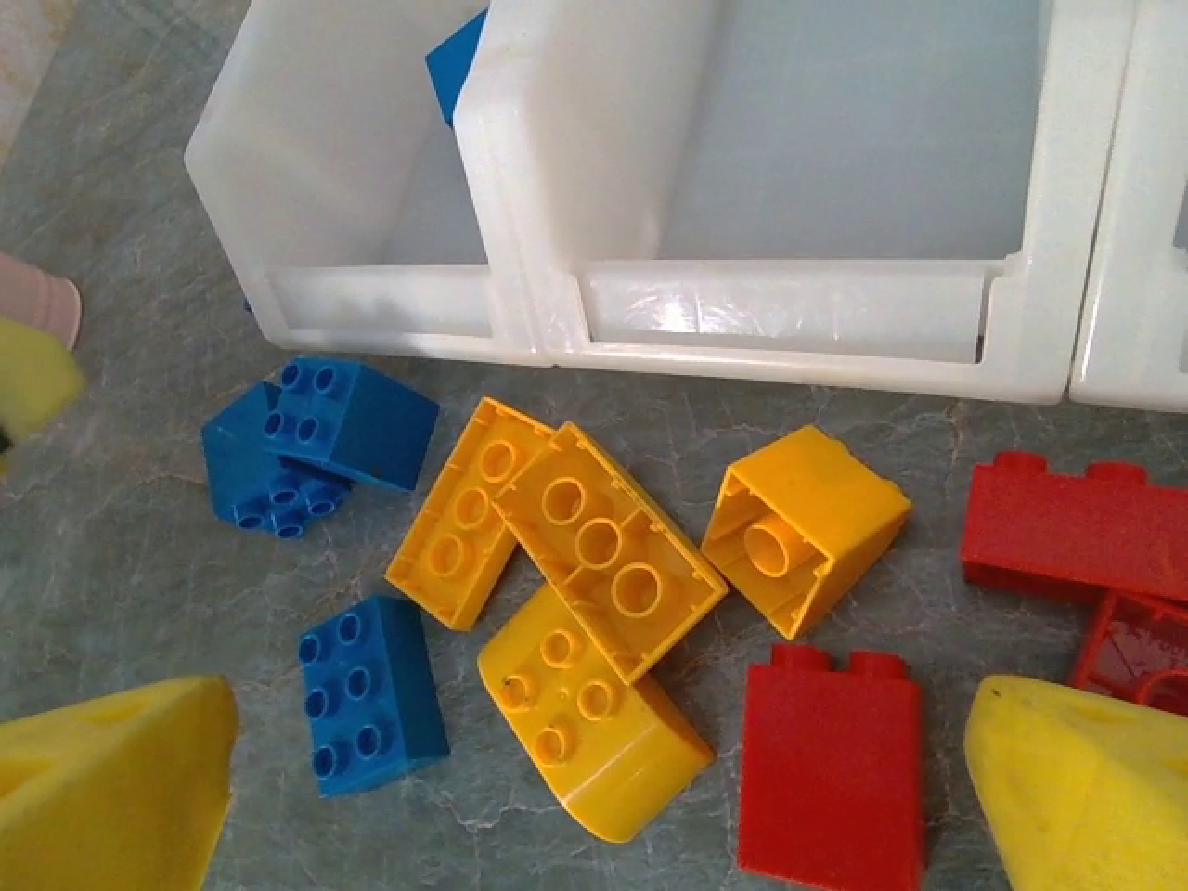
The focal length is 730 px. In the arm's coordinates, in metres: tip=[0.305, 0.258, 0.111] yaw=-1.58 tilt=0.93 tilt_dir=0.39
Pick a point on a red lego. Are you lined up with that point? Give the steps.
Red lego: pixel (830, 802)
Spot straight below the gripper: (750, 717)
Offset right in the picture ~ 0.014 m
Offset up in the picture ~ -0.015 m
Picture right, in the arm's axes = (cos(yaw), sin(yaw)) = (cos(-1.58), sin(-1.58)) = (-0.009, -1.000)
Picture up, in the arm's axes = (-sin(yaw), cos(yaw)) = (1.000, -0.009)
Move = offset right * picture right + offset up * picture up = 0.014 * (-0.009, -1.000) + (-0.015) * (1.000, -0.009) = (-0.015, -0.014) m
Target = tip + move = (0.305, 0.258) + (-0.015, -0.014) = (0.290, 0.244) m
Length of the move = sqrt((-0.015)**2 + (-0.014)**2) = 0.021 m
Lined up (within 0.02 m)? 0.021 >= 0.02, so no
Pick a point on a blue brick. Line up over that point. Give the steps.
Blue brick: pixel (374, 710)
Spot straight below the gripper: (750, 717)
Offset right in the picture ~ -0.110 m
Offset up in the picture ~ 0.003 m
Picture right, in the arm's axes = (cos(yaw), sin(yaw)) = (cos(-1.58), sin(-1.58)) = (-0.009, -1.000)
Picture up, in the arm's axes = (-sin(yaw), cos(yaw)) = (1.000, -0.009)
Move = offset right * picture right + offset up * picture up = -0.110 * (-0.009, -1.000) + 0.003 * (1.000, -0.009) = (0.004, 0.110) m
Target = tip + move = (0.305, 0.258) + (0.004, 0.110) = (0.309, 0.368) m
Length of the move = sqrt(0.004**2 + 0.110**2) = 0.110 m
Lined up already (within 0.02 m)? 0.110 >= 0.02, so no
